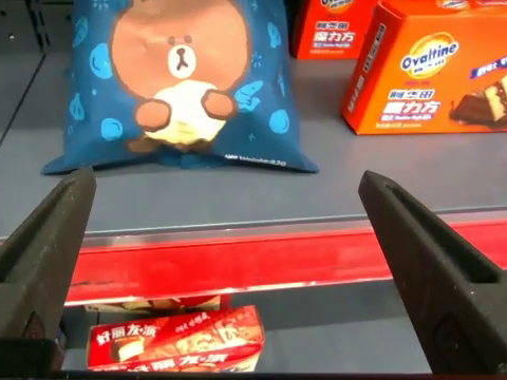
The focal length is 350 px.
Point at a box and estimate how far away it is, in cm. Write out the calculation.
Location: (205, 341)
Edge pixels: (89, 338), (263, 338)
Size in the image = 263 - 89 = 174 px
Actual size ~ 25.2 cm
Distance from the camera = focal length * actual size / size in the image = 350 * 25.2 / 174 = 50.7 cm
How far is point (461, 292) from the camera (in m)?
0.074
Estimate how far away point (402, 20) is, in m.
0.241
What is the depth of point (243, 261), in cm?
23.0
